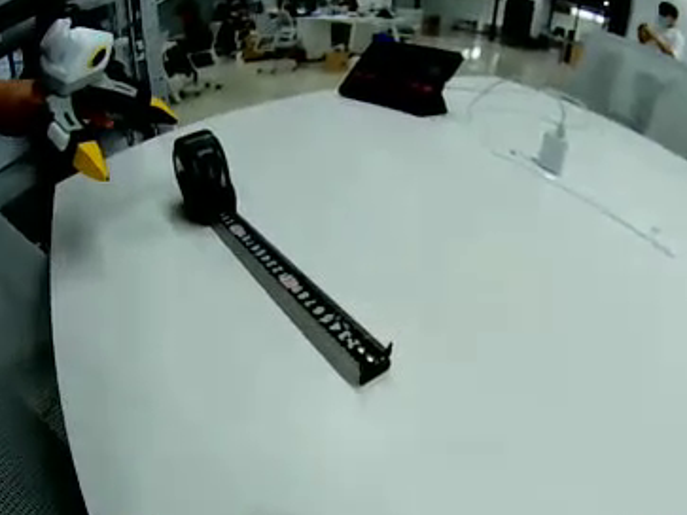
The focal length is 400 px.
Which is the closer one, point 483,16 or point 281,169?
point 281,169

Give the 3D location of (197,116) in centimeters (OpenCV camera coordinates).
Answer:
(-118.5, -117.2, 298.0)

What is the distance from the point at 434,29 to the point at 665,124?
5001mm

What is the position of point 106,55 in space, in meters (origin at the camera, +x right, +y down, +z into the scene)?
(-0.268, -0.238, 0.355)

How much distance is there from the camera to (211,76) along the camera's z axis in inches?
162.58

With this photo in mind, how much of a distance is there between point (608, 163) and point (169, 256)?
23.84 inches

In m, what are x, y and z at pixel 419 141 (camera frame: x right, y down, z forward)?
(0.099, -0.162, 0.528)

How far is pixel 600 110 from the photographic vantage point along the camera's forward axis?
34.96 inches

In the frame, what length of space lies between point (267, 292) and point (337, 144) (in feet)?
0.939

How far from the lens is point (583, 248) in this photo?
337mm

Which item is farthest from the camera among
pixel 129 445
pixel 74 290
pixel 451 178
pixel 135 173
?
pixel 135 173

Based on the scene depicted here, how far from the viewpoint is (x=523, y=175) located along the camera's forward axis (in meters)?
0.455

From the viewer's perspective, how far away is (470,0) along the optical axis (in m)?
4.582

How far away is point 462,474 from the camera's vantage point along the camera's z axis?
7.20 inches

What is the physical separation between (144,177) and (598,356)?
575 mm

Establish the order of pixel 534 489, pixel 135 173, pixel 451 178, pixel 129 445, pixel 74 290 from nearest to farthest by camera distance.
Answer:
pixel 534 489 → pixel 129 445 → pixel 74 290 → pixel 451 178 → pixel 135 173

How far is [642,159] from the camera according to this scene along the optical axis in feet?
1.821

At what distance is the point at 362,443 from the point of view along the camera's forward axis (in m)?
0.202

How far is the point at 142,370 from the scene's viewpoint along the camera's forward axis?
0.815ft

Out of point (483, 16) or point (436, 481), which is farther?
point (483, 16)

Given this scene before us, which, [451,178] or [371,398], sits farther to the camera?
[451,178]

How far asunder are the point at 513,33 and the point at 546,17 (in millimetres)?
539

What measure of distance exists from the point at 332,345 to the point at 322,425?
0.056m
